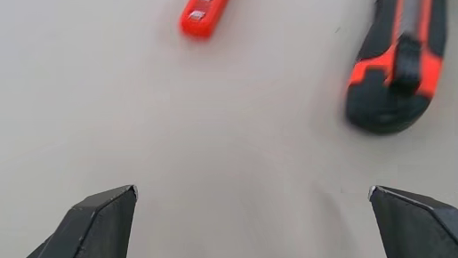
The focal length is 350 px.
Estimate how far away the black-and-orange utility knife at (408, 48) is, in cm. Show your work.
True size: about 3.5 cm
Opposite edges: (368, 35), (442, 60)
Apparent size = sqrt((442 - 368)^2 + (60 - 35)^2) = 78 px
Distance = focal length * true size / apparent size = 350 * 3.5 / 78 = 15.7 cm
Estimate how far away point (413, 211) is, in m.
0.081
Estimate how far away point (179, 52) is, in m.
0.182
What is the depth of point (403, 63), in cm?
15.1
